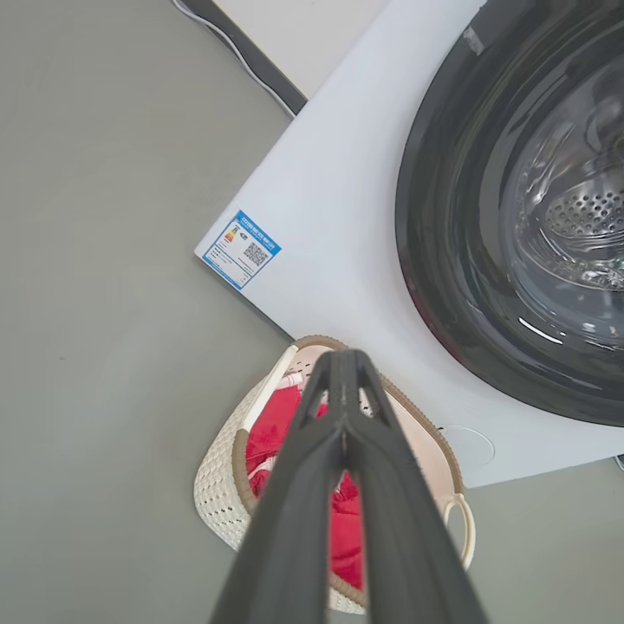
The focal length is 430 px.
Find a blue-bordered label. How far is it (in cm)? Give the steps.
Pixel: (244, 250)
Edge pixels: (221, 234), (260, 269)
Apparent span = √((260 − 221)² + (269 − 234)²) = 52 px
True span ≈ 6.4 cm
Distance = focal length × true span ÷ apparent span = 430 × 6.4 ÷ 52 = 52.9 cm
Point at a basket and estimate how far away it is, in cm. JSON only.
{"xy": [225, 499], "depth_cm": 37.9}
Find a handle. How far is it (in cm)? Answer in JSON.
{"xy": [457, 501], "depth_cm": 52.7}
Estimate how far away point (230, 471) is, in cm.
36.4
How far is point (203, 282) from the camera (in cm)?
57.1
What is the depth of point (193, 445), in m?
0.47
